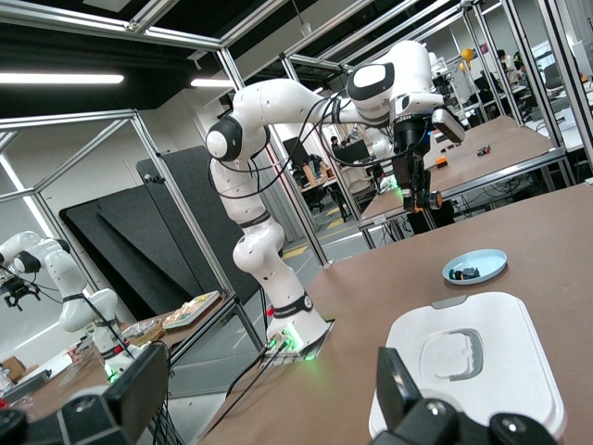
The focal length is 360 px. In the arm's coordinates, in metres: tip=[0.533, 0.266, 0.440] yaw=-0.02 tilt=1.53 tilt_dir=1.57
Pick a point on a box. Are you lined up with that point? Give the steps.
Box: at (500, 388)
Spot straight below the gripper: below the image
Gap right in the image ≈ 0.151 m
Gap up in the image ≈ 0.247 m
Image right, in the arm's axes = (cos(yaw), sin(yaw)) = (cos(-0.02), sin(-0.02)) = (1.000, -0.020)
Image up, in the arm's axes = (-sin(yaw), cos(yaw)) = (0.020, 1.000)
Move = gap right × image right + gap up × image up = 0.151 × (1.000, -0.020) + 0.247 × (0.020, 1.000) = (0.156, 0.244) m
New position = tip + move = (0.533, 0.266) + (0.156, 0.244) = (0.689, 0.510) m
Length of the move = √(0.156² + 0.244²) = 0.290 m
Lined up (within 0.02 m)? 0.290 ≥ 0.02, so no
